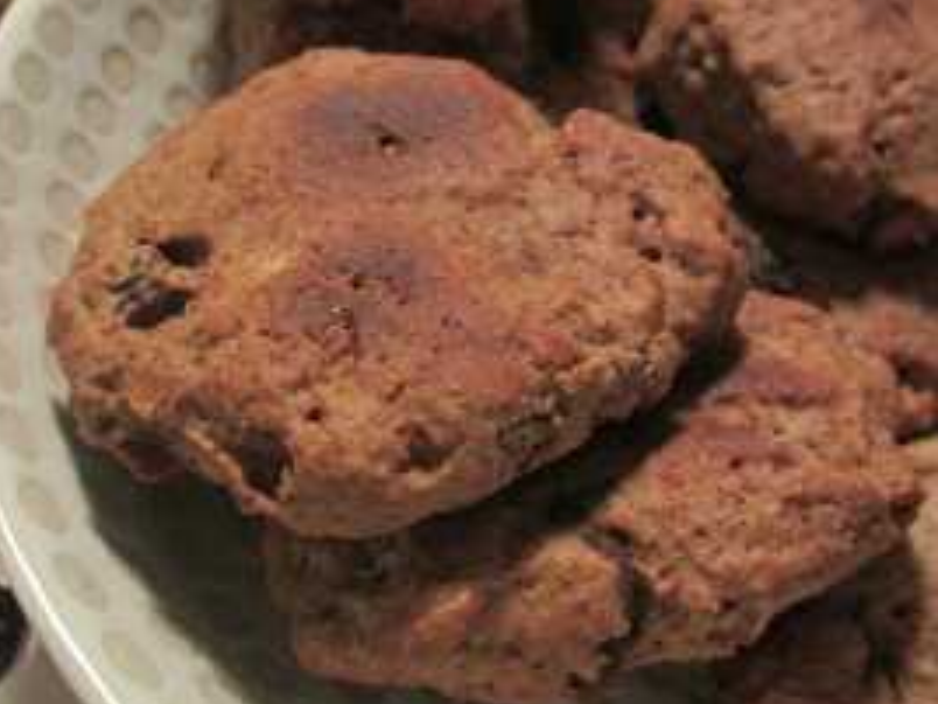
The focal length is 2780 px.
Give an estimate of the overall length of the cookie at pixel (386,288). Best guess, 0.07 m.
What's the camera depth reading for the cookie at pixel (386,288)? It's roughly 0.28 m from the lens.
